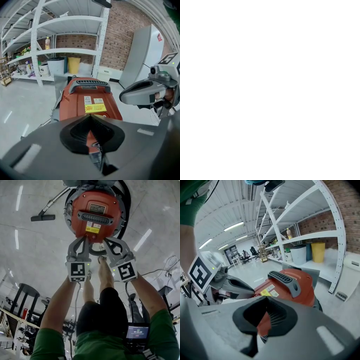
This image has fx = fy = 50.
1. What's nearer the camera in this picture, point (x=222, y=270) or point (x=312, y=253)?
Point (x=222, y=270)
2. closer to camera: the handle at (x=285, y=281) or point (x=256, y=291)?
The handle at (x=285, y=281)
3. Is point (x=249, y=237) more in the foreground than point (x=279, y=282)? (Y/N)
N
